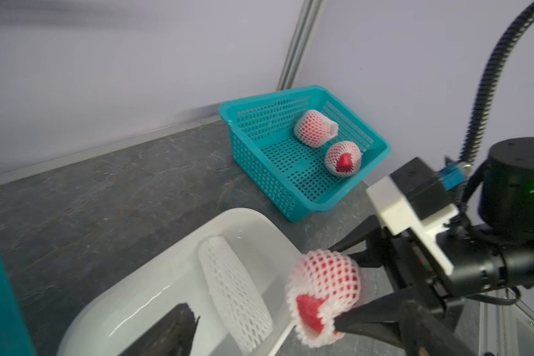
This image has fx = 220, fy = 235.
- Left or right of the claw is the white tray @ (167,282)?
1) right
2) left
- 2
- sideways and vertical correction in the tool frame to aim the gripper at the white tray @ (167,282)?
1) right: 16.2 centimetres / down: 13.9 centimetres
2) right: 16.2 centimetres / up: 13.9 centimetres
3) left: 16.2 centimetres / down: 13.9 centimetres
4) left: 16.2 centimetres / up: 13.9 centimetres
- 3
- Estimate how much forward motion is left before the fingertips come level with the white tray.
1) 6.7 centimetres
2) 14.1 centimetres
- 2
